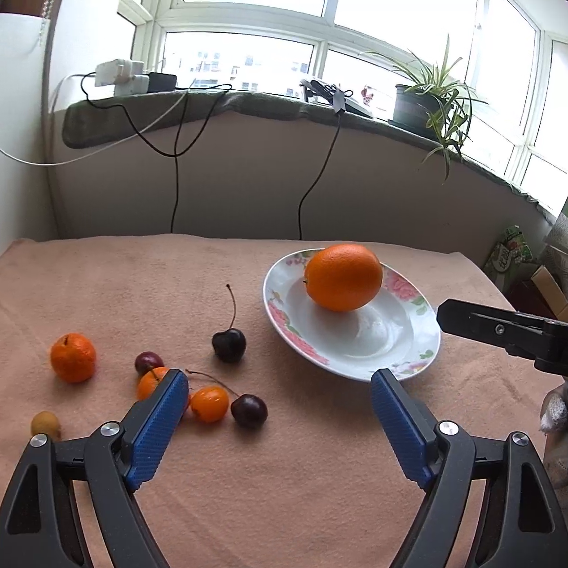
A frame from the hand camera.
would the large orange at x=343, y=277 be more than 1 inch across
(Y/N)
Y.
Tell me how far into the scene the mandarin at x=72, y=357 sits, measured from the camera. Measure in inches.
That's 6.3 inches.
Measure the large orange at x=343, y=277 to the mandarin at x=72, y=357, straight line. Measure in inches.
Just about 9.4 inches.
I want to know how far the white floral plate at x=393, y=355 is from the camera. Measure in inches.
9.2 inches, roughly.
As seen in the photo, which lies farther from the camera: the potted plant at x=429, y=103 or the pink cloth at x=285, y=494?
The more distant is the potted plant.
